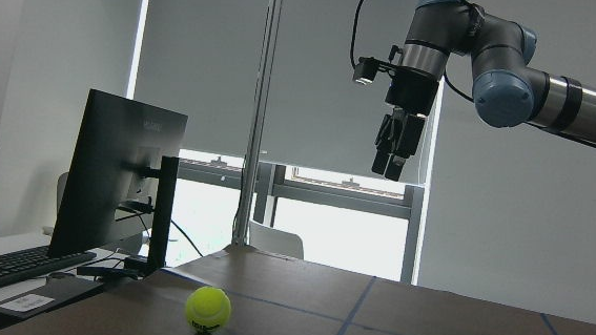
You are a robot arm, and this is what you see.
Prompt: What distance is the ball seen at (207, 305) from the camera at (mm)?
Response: About 724 millimetres.

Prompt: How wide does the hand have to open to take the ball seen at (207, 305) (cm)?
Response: About 6.4 centimetres.

